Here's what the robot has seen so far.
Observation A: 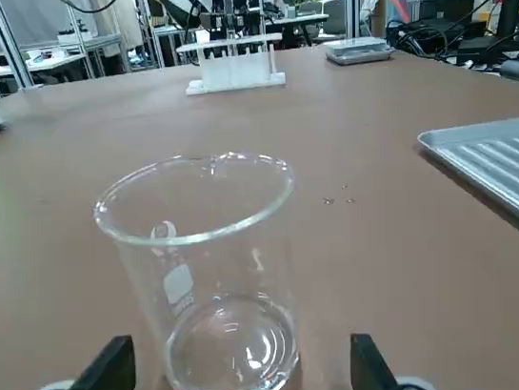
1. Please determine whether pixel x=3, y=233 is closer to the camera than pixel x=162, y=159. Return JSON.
{"value": true}
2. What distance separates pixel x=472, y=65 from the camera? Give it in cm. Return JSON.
{"value_cm": 75.5}
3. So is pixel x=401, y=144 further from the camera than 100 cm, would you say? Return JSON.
{"value": false}
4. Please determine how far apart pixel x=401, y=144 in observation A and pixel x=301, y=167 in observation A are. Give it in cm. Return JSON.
{"value_cm": 12.4}
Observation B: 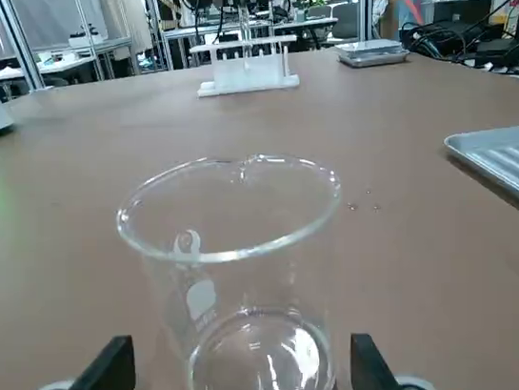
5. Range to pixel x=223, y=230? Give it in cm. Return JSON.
{"value_cm": 17.5}
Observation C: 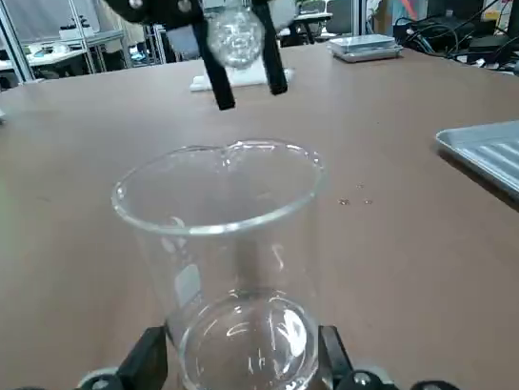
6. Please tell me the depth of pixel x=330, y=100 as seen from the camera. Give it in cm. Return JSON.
{"value_cm": 61.2}
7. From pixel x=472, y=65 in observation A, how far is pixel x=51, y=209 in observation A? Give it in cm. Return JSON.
{"value_cm": 80.3}
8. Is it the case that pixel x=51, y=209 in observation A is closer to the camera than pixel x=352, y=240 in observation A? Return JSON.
{"value": false}
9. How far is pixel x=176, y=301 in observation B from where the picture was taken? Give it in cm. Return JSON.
{"value_cm": 19.7}
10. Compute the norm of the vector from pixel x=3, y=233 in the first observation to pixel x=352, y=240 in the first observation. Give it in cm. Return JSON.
{"value_cm": 31.9}
